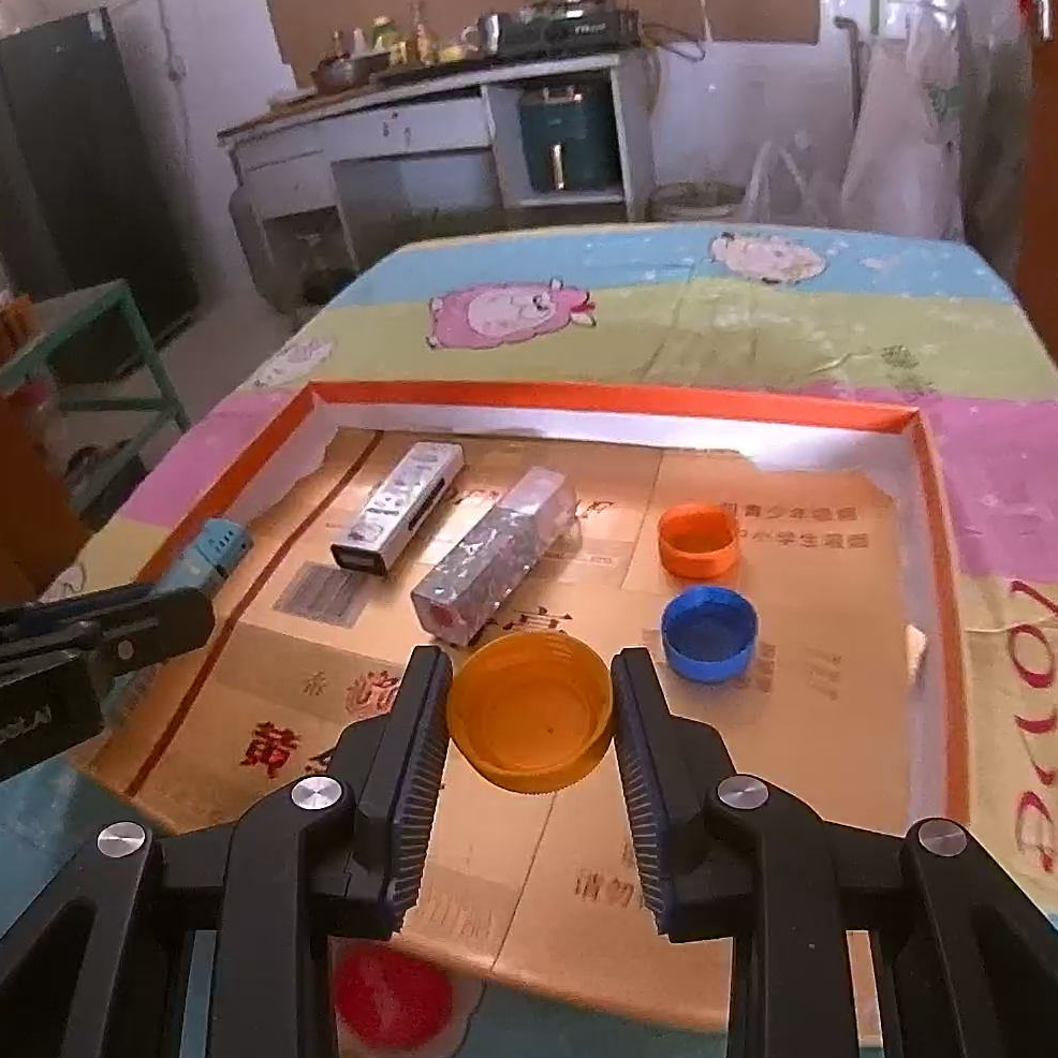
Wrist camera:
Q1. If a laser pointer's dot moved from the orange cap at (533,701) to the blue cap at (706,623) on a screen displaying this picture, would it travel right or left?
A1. right

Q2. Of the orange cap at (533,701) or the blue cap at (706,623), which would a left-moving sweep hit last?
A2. the orange cap

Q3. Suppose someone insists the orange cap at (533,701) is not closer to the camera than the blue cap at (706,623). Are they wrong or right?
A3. wrong

